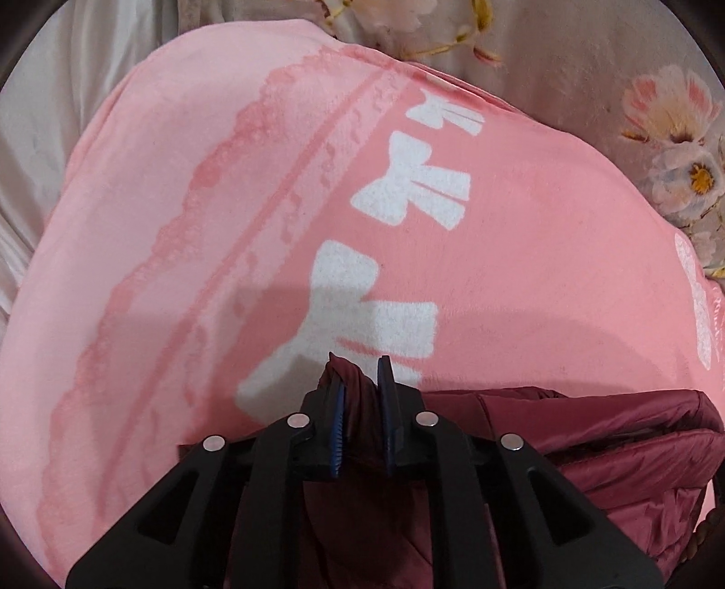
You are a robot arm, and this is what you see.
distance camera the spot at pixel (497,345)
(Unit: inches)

6.6 inches

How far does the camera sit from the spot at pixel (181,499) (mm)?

46 millimetres

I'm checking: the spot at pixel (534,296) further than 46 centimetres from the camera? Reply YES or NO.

NO

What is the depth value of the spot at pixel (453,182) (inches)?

9.1 inches

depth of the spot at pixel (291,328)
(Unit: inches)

6.0 inches

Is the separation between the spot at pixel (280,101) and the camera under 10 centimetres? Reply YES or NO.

NO

